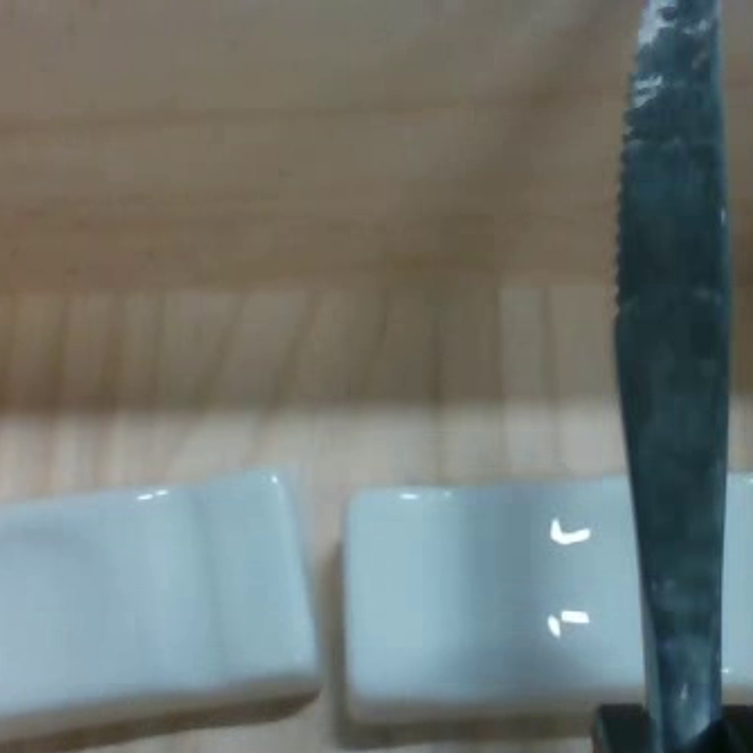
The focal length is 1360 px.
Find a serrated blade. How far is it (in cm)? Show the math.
Position in the image: (670, 327)
Edge pixels: (621, 392), (729, 392)
Size in the image = 729 - 621 = 108 px
True size ≈ 1.4 cm
Depth = focal length × true size / size in the image = 1360 × 1.4 / 108 = 17.6 cm
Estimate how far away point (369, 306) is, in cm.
30.1
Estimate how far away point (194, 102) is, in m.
0.25
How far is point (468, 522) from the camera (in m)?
0.26
